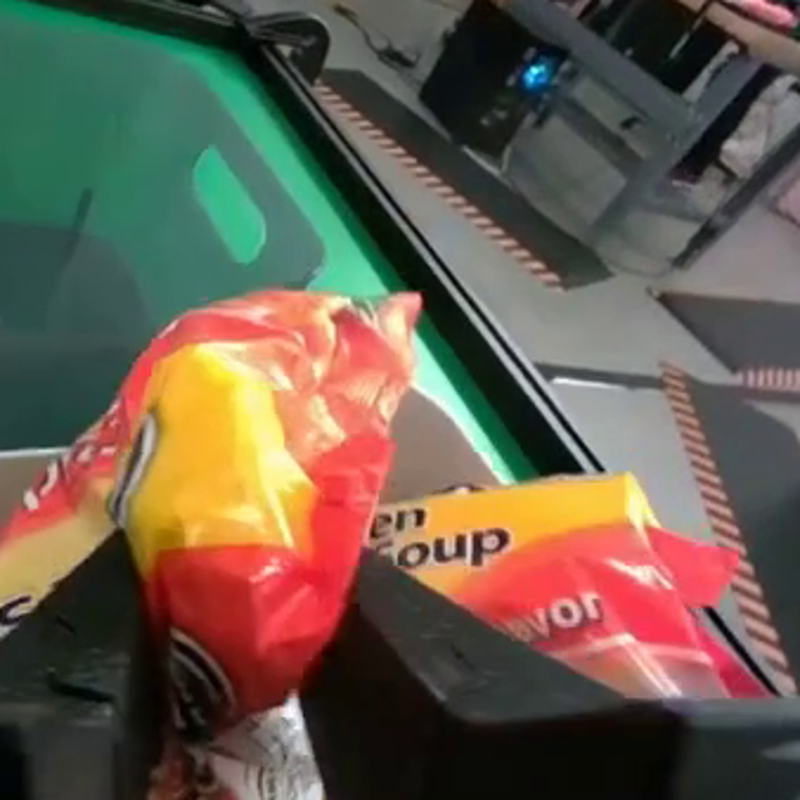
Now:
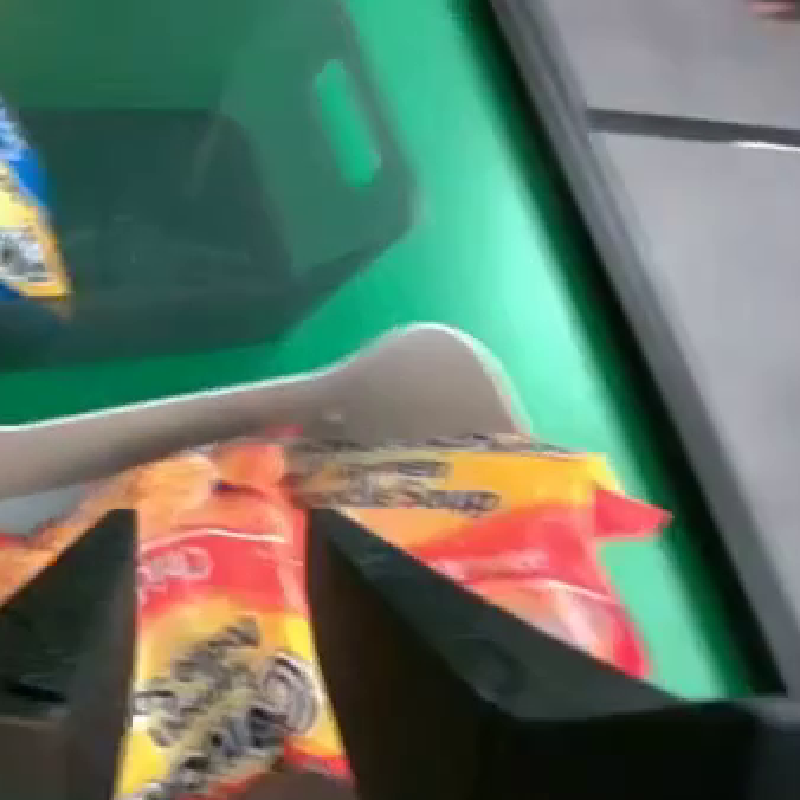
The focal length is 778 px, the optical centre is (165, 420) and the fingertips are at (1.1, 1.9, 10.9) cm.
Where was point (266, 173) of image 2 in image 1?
[140, 285]
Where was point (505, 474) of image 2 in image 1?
[510, 508]
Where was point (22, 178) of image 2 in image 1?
out of view
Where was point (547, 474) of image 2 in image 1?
[571, 500]
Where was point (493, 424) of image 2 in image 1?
[477, 476]
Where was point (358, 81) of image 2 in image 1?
[238, 157]
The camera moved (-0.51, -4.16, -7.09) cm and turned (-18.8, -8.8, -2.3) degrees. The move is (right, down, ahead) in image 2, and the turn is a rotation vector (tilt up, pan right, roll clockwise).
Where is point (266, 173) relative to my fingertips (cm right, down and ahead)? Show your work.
Match in image 1: (140, 285)
Lens distortion: small
With the camera's turn undone = (140, 285) rotated by (18.8, 8.8, 2.3) degrees = (277, -6)
Parallax in y = -6 - 173 = -179 px
Pixels from centre = -6 - 420 = -426 px
Depth = (focal length * move down - pixels from centre * move ahead) / parallax = (778 * (-4.16) - (-426) * (-7.09)) / (-179) = (-3236.48 - 3020.34) / (-179) = -6256.82 / (-179) = 35.0 cm
Right of the camera = (x - centre x) * depth / focal length = (266 - 165) * 35.0 / 778 = 4.5 cm
Down from the camera = (y - centre y) * depth / focal length = (173 - 420) * 35.0 / 778 = -11.1 cm
From the fingertips = (right, down, depth) - fingertips = (4.5, -11.1, 35.0) - (1.1, 1.9, 10.9) = (3.4, -13.0, 24.1) cm
Between the fingers? no
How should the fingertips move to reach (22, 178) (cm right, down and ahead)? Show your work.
Match in image 1: out of view, so can't triangulate
Estimated depth ≈ 27.2 cm
Right of the camera = (x - centre x) * depth / focal length = (22 - 165) * 27.2 / 778 = -5.0 cm
Down from the camera = (y - centre y) * depth / focal length = (178 - 420) * 27.2 / 778 = -8.5 cm
From the fingertips = (right, down, depth) - fingertips = (-5.0, -8.5, 27.2) - (1.1, 1.9, 10.9) = (-6.1, -10.4, 16.3) cm
Between the fingers? no
